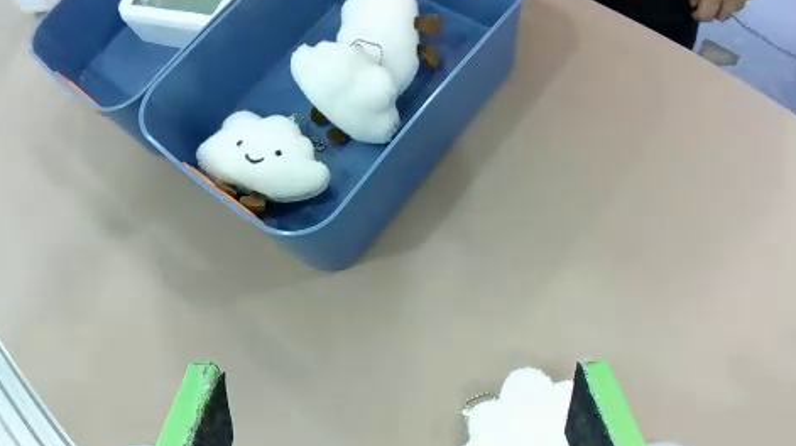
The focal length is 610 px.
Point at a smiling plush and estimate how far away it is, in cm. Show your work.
Position in the image: (264, 157)
Edge pixels: (214, 133), (331, 179)
Size in pixels = sqrt((331 - 214)^2 + (179 - 133)^2) = 126 px
Physical size ≈ 10.0 cm
Distance = focal length * physical size / size in pixels = 610 * 10.0 / 126 = 48.4 cm
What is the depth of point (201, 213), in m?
0.514
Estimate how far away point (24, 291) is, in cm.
52.3
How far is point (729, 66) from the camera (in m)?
1.442
